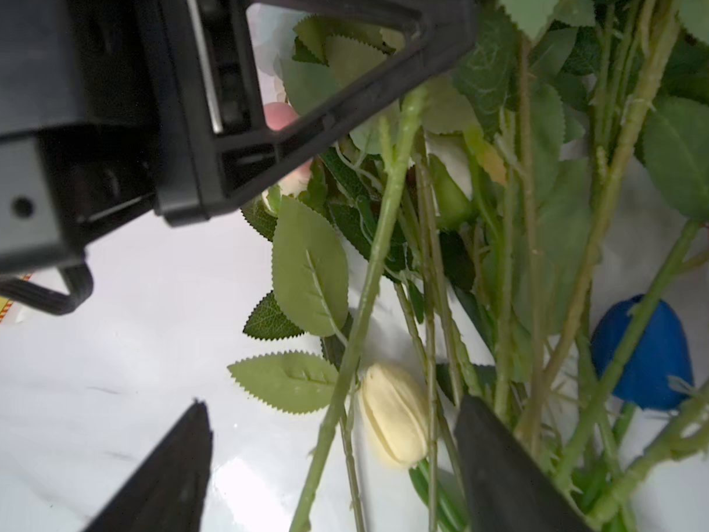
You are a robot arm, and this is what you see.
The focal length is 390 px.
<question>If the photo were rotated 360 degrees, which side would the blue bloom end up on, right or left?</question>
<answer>Right</answer>
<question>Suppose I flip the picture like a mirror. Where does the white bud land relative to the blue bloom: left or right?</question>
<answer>Right</answer>
